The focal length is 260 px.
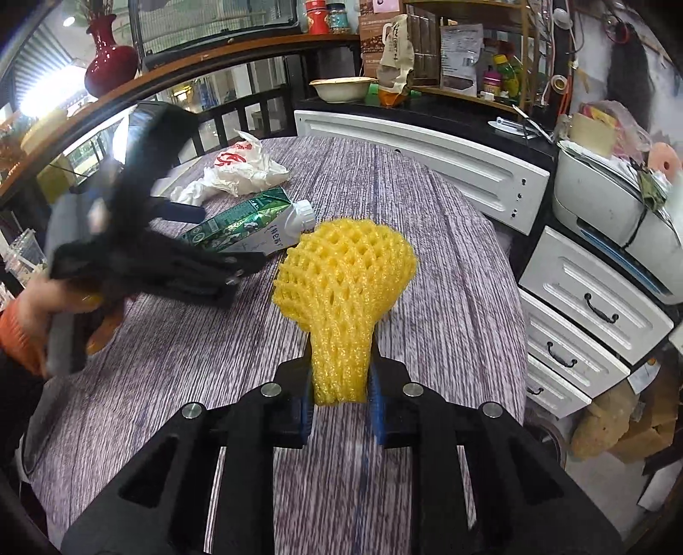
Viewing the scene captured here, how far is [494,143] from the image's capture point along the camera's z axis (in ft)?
1.326

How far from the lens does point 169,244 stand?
137mm

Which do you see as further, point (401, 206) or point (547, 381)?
point (547, 381)

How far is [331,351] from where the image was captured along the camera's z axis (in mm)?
91

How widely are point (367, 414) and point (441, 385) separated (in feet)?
0.164

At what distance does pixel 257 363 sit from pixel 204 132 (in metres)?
1.381

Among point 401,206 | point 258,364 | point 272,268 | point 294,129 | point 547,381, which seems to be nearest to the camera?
point 258,364

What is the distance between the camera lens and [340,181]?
13.32 inches

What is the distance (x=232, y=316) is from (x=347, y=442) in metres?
0.132

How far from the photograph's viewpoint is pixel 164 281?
12.8 cm

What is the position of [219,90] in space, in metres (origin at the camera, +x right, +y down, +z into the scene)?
(-0.645, -0.970, 1.002)

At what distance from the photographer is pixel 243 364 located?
0.555ft

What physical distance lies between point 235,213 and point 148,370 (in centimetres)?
15.8

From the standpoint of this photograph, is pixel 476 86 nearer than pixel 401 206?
No

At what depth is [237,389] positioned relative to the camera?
15.6cm

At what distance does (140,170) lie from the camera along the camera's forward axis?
94 millimetres

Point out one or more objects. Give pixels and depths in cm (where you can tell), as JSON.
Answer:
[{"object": "yellow foam net", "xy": [346, 273]}, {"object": "carton", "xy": [252, 222], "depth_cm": 20.5}]

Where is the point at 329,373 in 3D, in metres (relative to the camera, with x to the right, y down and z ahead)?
(-0.005, 0.034, 0.087)
